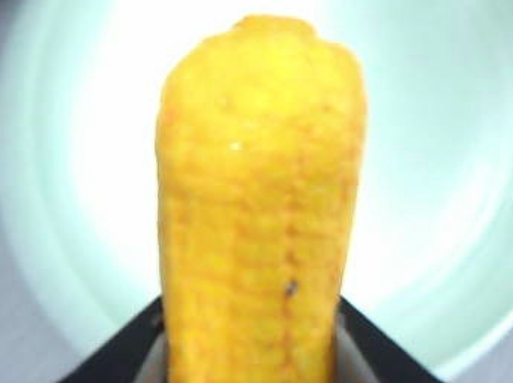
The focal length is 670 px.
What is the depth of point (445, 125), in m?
0.256
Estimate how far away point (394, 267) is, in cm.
26.6
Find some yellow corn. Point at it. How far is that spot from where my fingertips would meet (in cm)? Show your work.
Where the fingertips would meet: at (249, 312), depth: about 13.4 cm
Yellow corn: at (262, 115), depth: about 9.7 cm
Ahead = object depth - fingertip depth = 9.7 - 13.4 = -3.7 cm
Right of the fingertips: about 0.2 cm
Down from the fingertips: about -3.6 cm
Distance = sqrt(ahead^2 + right^2 + down^2) = sqrt((-3.7)^2 + 0.2^2 + (-3.6)^2) = 5.2 cm
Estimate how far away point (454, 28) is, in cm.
24.8
